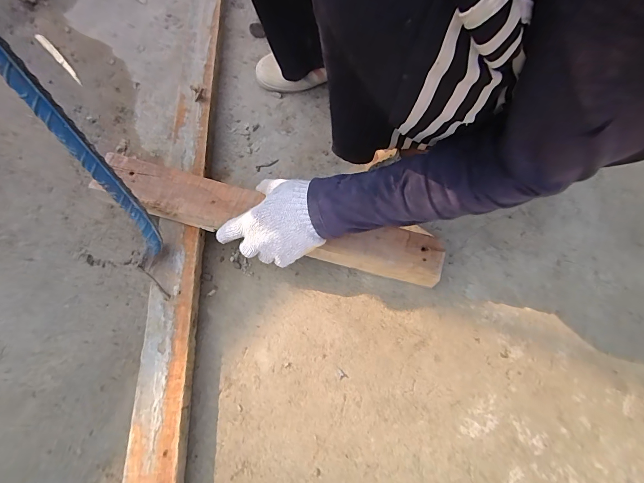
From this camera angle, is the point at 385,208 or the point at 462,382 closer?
the point at 385,208

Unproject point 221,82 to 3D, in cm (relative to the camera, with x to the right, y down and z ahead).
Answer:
(-18.5, -29.2, 62.6)

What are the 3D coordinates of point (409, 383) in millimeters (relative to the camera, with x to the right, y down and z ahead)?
(112, 181, 433)

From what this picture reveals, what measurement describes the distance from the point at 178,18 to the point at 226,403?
0.71 metres

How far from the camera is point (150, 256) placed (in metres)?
0.44

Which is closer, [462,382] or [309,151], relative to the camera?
[462,382]

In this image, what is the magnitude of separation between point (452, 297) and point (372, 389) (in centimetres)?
16.7

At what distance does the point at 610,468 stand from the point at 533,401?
0.315 ft

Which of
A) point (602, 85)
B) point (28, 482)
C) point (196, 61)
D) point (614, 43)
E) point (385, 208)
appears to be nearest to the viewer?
point (614, 43)

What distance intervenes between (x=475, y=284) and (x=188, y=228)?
1.349ft

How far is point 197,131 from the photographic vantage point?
0.54 m

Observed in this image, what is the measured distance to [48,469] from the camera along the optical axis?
0.41 meters

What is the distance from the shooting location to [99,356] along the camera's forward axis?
1.482 feet

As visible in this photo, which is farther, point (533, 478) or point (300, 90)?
point (300, 90)

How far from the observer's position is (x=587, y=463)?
390mm

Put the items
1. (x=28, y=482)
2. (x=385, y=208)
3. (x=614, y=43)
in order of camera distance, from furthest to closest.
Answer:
(x=28, y=482) → (x=385, y=208) → (x=614, y=43)

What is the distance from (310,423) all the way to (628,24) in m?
0.45

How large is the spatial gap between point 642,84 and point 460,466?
16.14 inches

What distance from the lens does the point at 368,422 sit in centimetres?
41.7

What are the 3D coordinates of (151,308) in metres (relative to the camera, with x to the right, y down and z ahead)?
(-0.220, 0.086, 0.439)

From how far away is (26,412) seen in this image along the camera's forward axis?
0.43m

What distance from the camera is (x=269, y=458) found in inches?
16.03

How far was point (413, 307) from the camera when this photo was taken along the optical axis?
0.47 metres
